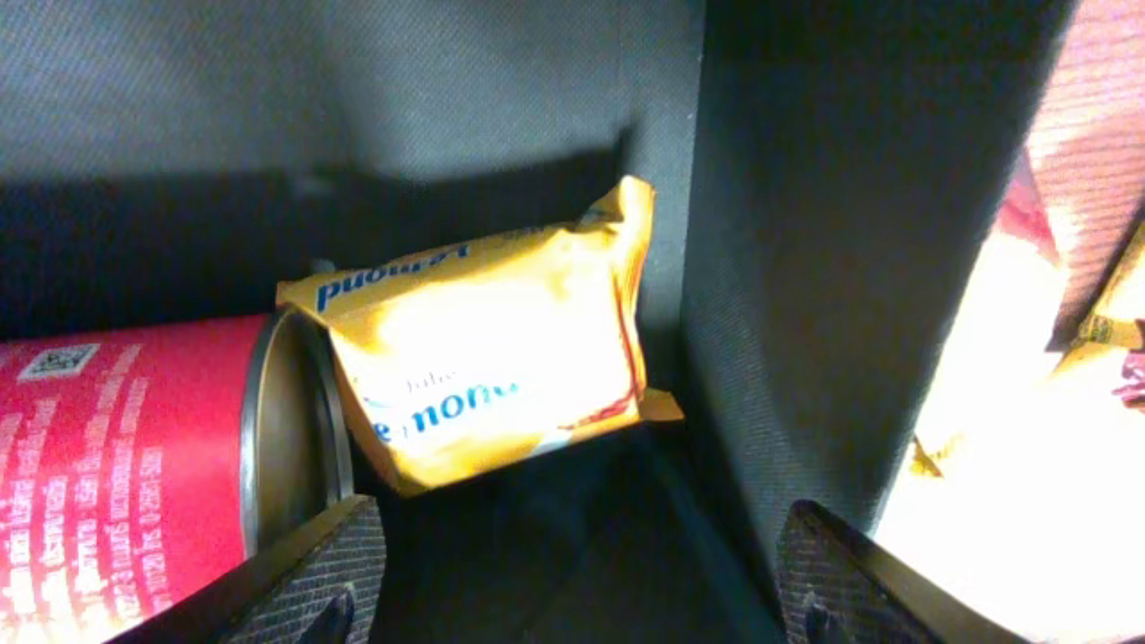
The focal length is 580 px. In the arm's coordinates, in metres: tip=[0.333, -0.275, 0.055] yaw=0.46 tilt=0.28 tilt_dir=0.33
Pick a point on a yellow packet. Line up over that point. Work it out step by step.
Yellow packet: pixel (483, 330)
Going straight down, the gripper lands at: (533, 420)
Gap right in the picture ≈ -0.009 m
Gap up in the picture ≈ 0.021 m
Picture right, in the arm's axes = (cos(yaw), sin(yaw)) = (cos(0.46), sin(0.46)) = (0.896, 0.444)
Picture up, in the arm's axes = (-sin(yaw), cos(yaw)) = (-0.444, 0.896)
Move = gap right × picture right + gap up × picture up = -0.009 × (0.896, 0.444) + 0.021 × (-0.444, 0.896) = (-0.017, 0.015) m
Target = tip + move = (0.333, -0.275) + (-0.017, 0.015) = (0.316, -0.260) m
Length of the move = √((-0.017)² + 0.015²) = 0.023 m
Already lined up (within 0.02 m)? 0.023 ≥ 0.02, so no
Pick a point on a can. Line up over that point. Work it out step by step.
Can: pixel (176, 448)
Going straight down, the gripper lands at: (533, 420)
Gap right in the picture ≈ -0.054 m
Gap up in the picture ≈ 0.022 m (as if seen from straight overhead; perspective puts the point's pixel below the landing spot)
Picture right, in the arm's axes = (cos(yaw), sin(yaw)) = (cos(0.46), sin(0.46)) = (0.896, 0.444)
Picture up, in the arm's axes = (-sin(yaw), cos(yaw)) = (-0.444, 0.896)
Move = gap right × picture right + gap up × picture up = -0.054 × (0.896, 0.444) + 0.022 × (-0.444, 0.896) = (-0.058, -0.004) m
Target = tip + move = (0.333, -0.275) + (-0.058, -0.004) = (0.275, -0.279) m
Length of the move = √((-0.058)² + (-0.004)²) = 0.058 m
Already lined up (within 0.02 m)? 0.058 ≥ 0.02, so no
